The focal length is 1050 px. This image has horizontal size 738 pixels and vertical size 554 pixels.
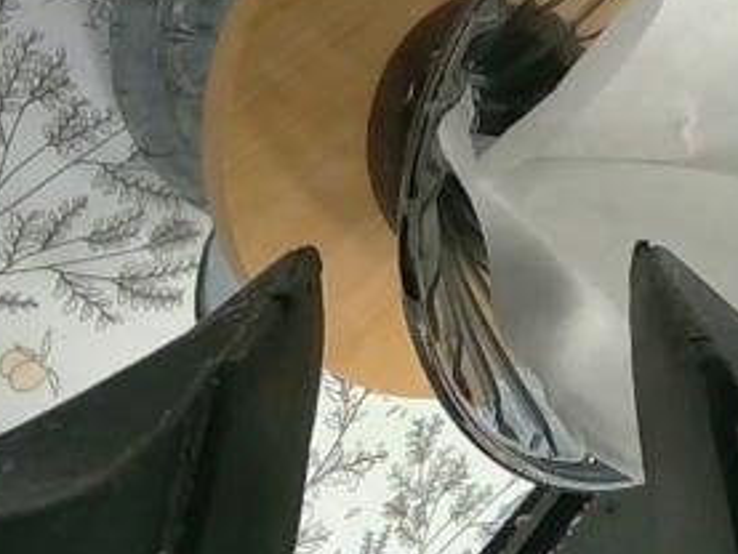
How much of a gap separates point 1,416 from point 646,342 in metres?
0.22

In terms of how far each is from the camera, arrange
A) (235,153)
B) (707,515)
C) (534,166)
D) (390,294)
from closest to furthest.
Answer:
(707,515) → (534,166) → (235,153) → (390,294)

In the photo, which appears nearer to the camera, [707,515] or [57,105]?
[707,515]

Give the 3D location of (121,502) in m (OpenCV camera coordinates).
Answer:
(-0.016, 0.014, 0.071)

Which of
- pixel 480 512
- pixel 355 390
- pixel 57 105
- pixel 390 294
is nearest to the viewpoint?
pixel 390 294

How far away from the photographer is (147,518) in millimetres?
75

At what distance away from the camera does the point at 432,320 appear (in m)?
0.16

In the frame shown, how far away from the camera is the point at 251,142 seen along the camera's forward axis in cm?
19.6

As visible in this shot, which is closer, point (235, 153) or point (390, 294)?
point (235, 153)

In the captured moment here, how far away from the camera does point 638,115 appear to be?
164mm

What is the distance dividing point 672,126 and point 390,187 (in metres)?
0.06

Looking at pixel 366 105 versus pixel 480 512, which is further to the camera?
pixel 480 512

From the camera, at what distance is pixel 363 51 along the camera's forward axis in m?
0.20

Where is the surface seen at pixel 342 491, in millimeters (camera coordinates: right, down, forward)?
(-8, 71, 367)

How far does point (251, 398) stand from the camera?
0.343ft

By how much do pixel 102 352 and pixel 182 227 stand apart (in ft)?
0.14

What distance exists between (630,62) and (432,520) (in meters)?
0.26

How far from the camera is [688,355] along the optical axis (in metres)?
0.10

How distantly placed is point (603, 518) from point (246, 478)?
35.6cm

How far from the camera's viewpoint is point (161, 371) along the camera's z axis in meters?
0.10

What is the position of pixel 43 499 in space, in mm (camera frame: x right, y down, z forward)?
(-19, 13, 68)

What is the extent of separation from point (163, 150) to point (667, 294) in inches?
7.96

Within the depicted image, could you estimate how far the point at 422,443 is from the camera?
0.38 meters
